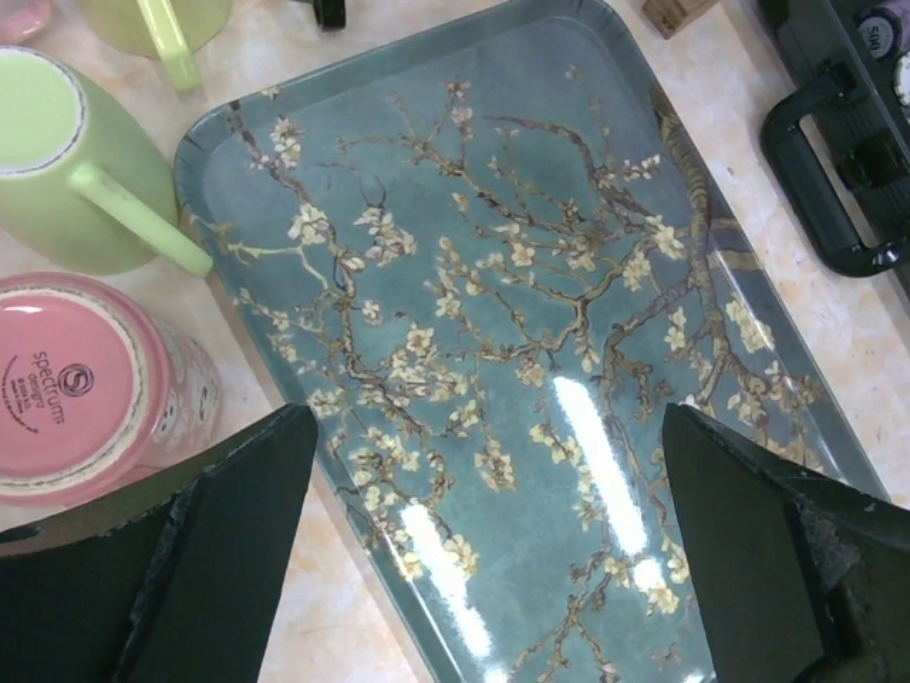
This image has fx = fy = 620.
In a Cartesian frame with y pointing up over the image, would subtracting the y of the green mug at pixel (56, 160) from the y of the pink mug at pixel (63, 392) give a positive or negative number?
Negative
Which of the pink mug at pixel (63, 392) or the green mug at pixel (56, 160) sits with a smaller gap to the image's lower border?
The pink mug
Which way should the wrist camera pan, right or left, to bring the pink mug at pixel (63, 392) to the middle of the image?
Left
